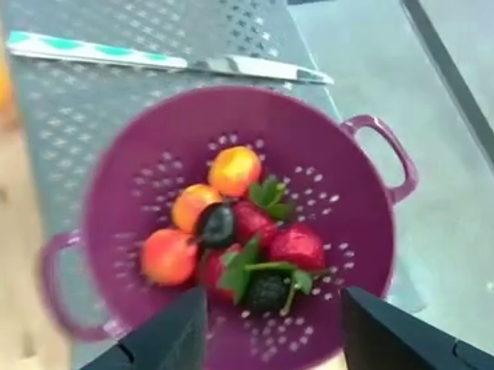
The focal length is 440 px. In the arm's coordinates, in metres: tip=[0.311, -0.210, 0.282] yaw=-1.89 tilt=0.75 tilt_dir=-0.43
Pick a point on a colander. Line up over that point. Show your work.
Colander: pixel (265, 346)
Spot straight below the gripper: (241, 357)
Gap right in the picture ≈ 0.013 m
Gap up in the picture ≈ 0.006 m
Picture right, in the arm's axes = (cos(yaw), sin(yaw)) = (cos(-1.89), sin(-1.89)) = (-0.314, -0.949)
Picture up, in the arm's axes = (-sin(yaw), cos(yaw)) = (0.949, -0.314)
Move = gap right * picture right + gap up * picture up = 0.013 * (-0.314, -0.949) + 0.006 * (0.949, -0.314) = (0.002, -0.014) m
Target = tip + move = (0.311, -0.210) + (0.002, -0.014) = (0.313, -0.224) m
Length of the move = sqrt(0.002^2 + (-0.014)^2) = 0.014 m
Lined up already (within 0.02 m)? 0.014 < 0.02, so yes
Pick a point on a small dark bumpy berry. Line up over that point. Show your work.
Small dark bumpy berry: pixel (268, 288)
Spot straight below the gripper: (241, 357)
Gap right in the picture ≈ 0.017 m
Gap up in the picture ≈ 0.038 m
Picture right, in the arm's axes = (cos(yaw), sin(yaw)) = (cos(-1.89), sin(-1.89)) = (-0.314, -0.949)
Picture up, in the arm's axes = (-sin(yaw), cos(yaw)) = (0.949, -0.314)
Move = gap right * picture right + gap up * picture up = 0.017 * (-0.314, -0.949) + 0.038 * (0.949, -0.314) = (0.031, -0.028) m
Target = tip + move = (0.311, -0.210) + (0.031, -0.028) = (0.342, -0.238) m
Length of the move = sqrt(0.031^2 + (-0.028)^2) = 0.042 m
Lined up already (within 0.02 m)? 0.042 >= 0.02, so no
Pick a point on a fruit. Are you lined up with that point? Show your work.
Fruit: pixel (168, 254)
Spot straight below the gripper: (241, 357)
Gap right in the picture ≈ -0.036 m
Gap up in the picture ≈ 0.052 m
Picture right, in the arm's axes = (cos(yaw), sin(yaw)) = (cos(-1.89), sin(-1.89)) = (-0.314, -0.949)
Picture up, in the arm's axes = (-sin(yaw), cos(yaw)) = (0.949, -0.314)
Move = gap right * picture right + gap up * picture up = -0.036 * (-0.314, -0.949) + 0.052 * (0.949, -0.314) = (0.061, 0.018) m
Target = tip + move = (0.311, -0.210) + (0.061, 0.018) = (0.372, -0.192) m
Length of the move = sqrt(0.061^2 + 0.018^2) = 0.064 m
Lined up (within 0.02 m)? 0.064 >= 0.02, so no
